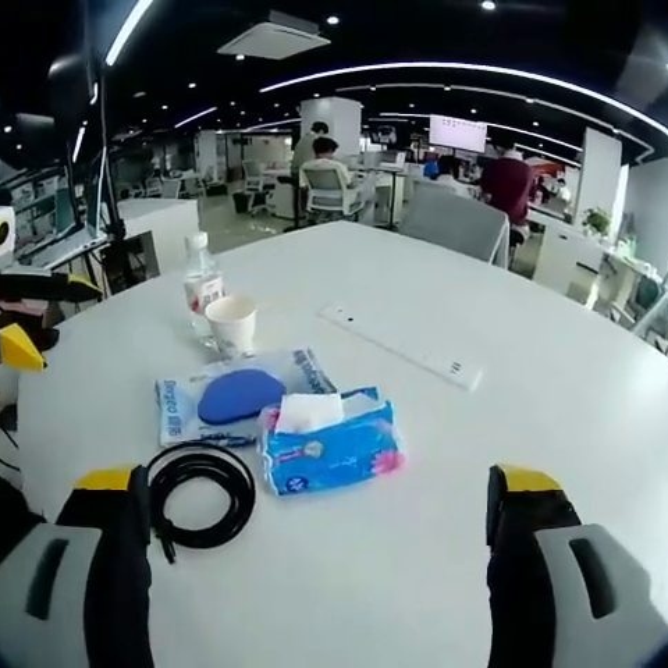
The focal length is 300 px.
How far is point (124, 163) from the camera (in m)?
4.053
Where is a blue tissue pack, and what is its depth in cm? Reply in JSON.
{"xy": [352, 451], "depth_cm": 27.3}
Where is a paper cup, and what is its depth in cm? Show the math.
Position in the image: (223, 312)
Edge pixels: (211, 332), (255, 319)
Size in pixels = √((255 − 211)² + (332 − 319)²) = 46 px
True size ≈ 6.3 cm
Distance = focal length × true size ÷ size in pixels = 300 × 6.3 ÷ 46 = 41.1 cm
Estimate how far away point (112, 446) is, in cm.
29.7
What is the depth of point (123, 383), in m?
0.391
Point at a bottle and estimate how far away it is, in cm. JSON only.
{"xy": [205, 285], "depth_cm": 40.2}
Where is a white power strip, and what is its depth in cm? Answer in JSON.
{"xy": [461, 372], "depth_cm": 40.7}
